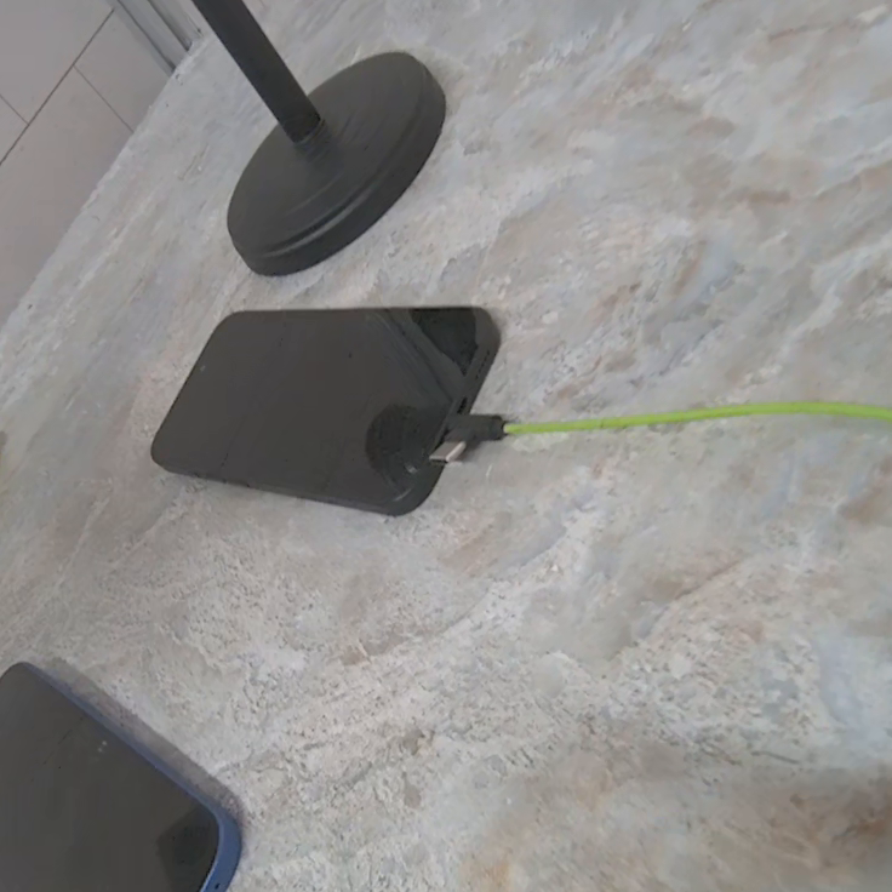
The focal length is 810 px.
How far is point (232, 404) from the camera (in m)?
0.318
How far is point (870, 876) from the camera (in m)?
0.140
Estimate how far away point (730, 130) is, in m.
0.250
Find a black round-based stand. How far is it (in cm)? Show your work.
Location: (319, 187)
Edges: (240, 255), (431, 74)
Apparent size = √((431 - 240)² + (255 - 74)²) = 263 px
Actual size ≈ 11.1 cm
Distance from the camera = focal length × actual size / apparent size = 810 × 11.1 / 263 = 34.2 cm
